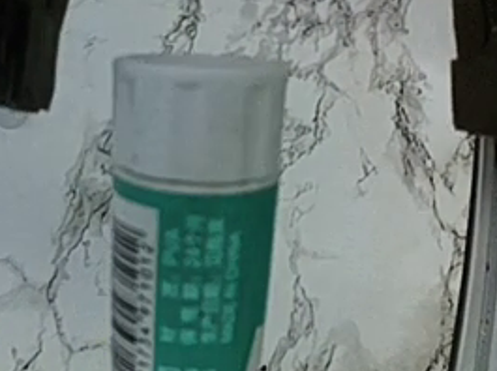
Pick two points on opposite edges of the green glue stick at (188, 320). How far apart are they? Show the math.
Actual size ≈ 1.7 cm
Edges: (114, 318), (262, 323)
Apparent size = √((262 − 114)² + (323 − 318)²) = 148 px
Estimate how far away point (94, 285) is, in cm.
31.4
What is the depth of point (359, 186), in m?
0.35
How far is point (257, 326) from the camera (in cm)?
7.0
